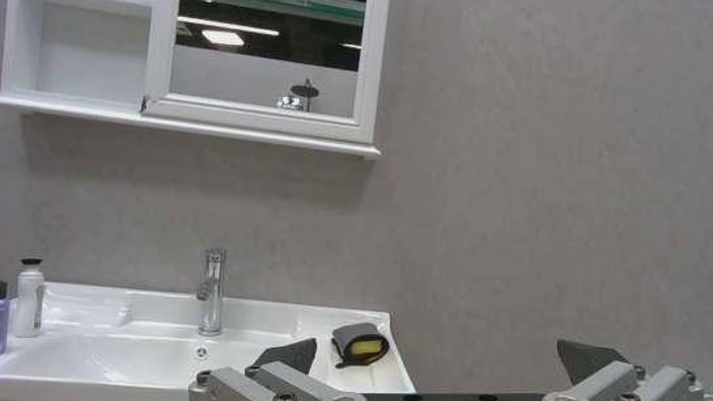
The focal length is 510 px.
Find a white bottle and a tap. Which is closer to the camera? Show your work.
White bottle: pixel (30, 281), depth ≈ 94.9 cm
Tap: pixel (211, 290), depth ≈ 112.0 cm
Depths: 94.9 < 112.0
Closer to the camera: white bottle
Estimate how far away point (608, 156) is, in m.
1.313
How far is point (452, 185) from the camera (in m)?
1.266
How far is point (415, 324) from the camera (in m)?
1.281
